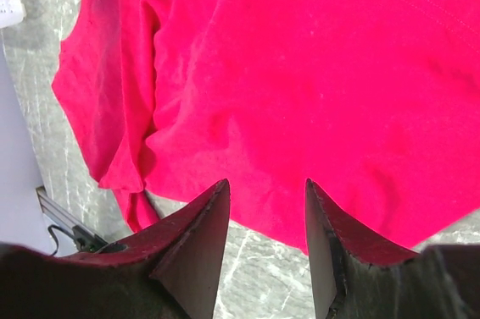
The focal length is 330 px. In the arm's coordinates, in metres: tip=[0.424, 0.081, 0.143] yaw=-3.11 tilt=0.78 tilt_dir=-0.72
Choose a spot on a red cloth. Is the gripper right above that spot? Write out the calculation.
Red cloth: pixel (266, 68)
Where the gripper would land: (370, 123)
Gap right in the image ≈ -0.086 m
Gap up in the image ≈ 0.033 m
Image right, in the arm's axes = (cos(yaw), sin(yaw)) = (cos(-3.11), sin(-3.11)) = (-1.000, -0.032)
Image up, in the arm's axes = (-sin(yaw), cos(yaw)) = (0.032, -1.000)
Move = gap right · image right + gap up · image up = -0.086 · (-1.000, -0.032) + 0.033 · (0.032, -1.000) = (0.087, -0.030) m
Target = tip + move = (0.424, 0.081) + (0.087, -0.030) = (0.511, 0.051) m
Length of the move = √(0.087² + (-0.030)²) = 0.092 m
Lined up (within 0.02 m)? 0.092 ≥ 0.02, so no
